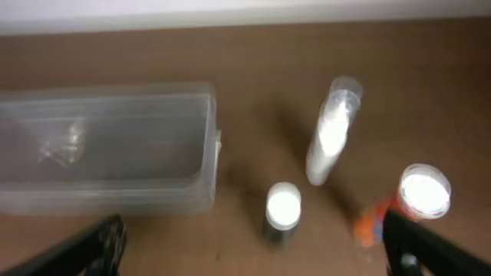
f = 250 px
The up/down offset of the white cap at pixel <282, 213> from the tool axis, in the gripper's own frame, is 73 mm down.
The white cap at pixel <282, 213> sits 121 mm from the gripper's fingertips.
